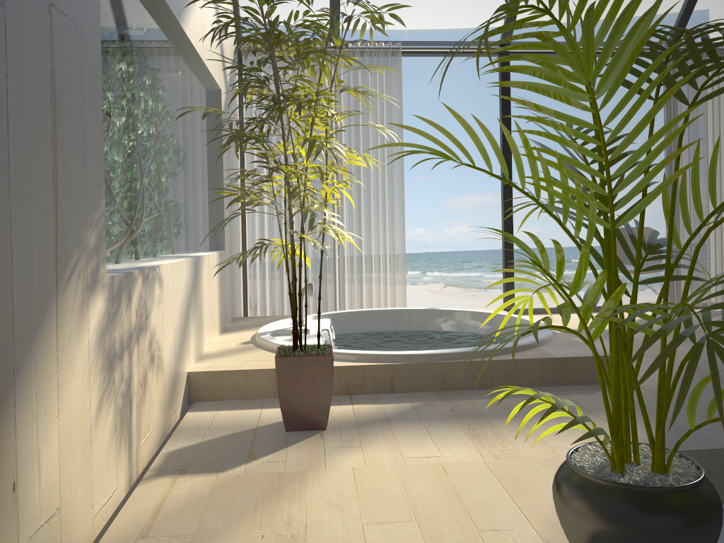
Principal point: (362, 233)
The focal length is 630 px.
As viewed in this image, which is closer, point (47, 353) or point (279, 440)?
point (47, 353)

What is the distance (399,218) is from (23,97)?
373cm

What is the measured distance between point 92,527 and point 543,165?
50.6 inches

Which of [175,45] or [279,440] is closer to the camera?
[279,440]

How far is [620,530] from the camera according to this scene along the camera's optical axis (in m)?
1.08

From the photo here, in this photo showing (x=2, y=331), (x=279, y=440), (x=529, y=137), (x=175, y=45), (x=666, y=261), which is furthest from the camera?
(x=529, y=137)

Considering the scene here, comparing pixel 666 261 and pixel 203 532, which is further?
pixel 203 532

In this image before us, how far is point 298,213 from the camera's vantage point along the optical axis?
466cm

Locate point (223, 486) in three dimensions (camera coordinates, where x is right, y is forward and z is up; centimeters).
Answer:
(-38, 171, -69)

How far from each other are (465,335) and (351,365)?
4.79ft

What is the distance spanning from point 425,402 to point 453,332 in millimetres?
1577

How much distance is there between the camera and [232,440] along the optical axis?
209cm

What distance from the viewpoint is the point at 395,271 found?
4.71m

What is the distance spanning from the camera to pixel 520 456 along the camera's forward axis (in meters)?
1.89

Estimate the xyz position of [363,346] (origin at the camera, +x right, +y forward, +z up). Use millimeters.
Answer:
(10, 3614, -652)

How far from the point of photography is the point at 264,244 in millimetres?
2192

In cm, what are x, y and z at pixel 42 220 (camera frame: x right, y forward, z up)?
(-62, 121, 3)

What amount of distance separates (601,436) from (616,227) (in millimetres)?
1212

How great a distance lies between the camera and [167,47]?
2559mm

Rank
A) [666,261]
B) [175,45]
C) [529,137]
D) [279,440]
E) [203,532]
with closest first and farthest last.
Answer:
[666,261]
[203,532]
[279,440]
[175,45]
[529,137]

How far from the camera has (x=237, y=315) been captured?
14.3 ft

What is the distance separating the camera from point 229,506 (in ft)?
5.21

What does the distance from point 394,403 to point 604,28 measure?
5.89 feet
